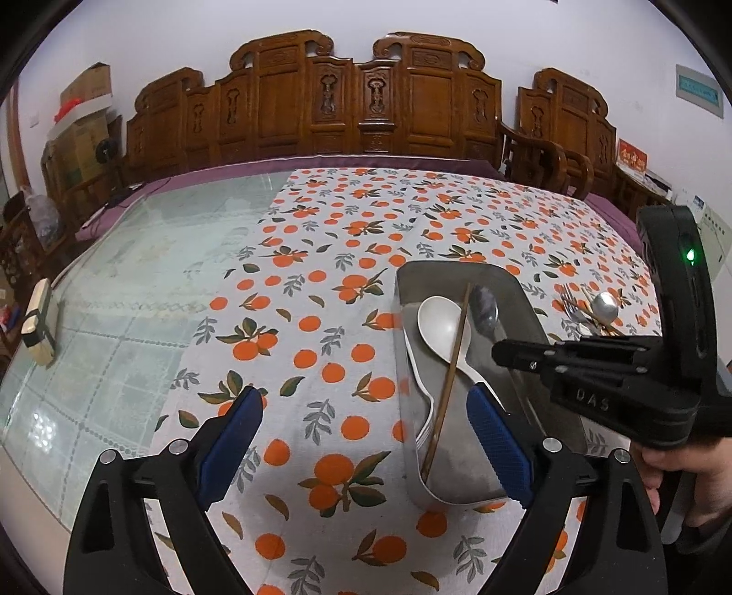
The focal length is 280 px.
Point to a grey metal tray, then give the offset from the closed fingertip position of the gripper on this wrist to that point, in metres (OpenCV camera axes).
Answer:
(412,279), offset (0.045, -0.065, 0.133)

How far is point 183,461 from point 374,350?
0.667ft

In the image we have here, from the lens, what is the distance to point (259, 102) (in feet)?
3.301

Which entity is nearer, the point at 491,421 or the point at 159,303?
the point at 491,421

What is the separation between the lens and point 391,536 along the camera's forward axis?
0.144 meters

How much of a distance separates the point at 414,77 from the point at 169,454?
1442 millimetres

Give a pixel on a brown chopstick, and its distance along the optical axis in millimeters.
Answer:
(453, 366), 229 millimeters

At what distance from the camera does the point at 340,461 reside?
0.184 m

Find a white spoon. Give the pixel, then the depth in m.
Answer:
(435,321), 0.246 m

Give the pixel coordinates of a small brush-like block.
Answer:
(39, 325)

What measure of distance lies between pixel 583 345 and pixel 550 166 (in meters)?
0.869

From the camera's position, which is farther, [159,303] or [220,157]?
[220,157]

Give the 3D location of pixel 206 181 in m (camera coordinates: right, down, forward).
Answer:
(-0.693, -0.568, 0.987)

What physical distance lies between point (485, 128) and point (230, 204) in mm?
1188

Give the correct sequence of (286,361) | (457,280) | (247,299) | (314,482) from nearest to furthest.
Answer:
(314,482), (286,361), (457,280), (247,299)

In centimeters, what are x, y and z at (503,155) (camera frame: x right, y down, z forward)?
(63.9, -72.5, 105.1)

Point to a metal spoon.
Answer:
[485,311]

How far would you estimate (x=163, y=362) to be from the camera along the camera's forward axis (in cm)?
24.0

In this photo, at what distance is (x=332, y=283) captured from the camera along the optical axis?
12.59 inches

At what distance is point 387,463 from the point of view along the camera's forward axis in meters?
0.183

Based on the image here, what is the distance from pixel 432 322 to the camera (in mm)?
245

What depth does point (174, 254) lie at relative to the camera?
15.13 inches
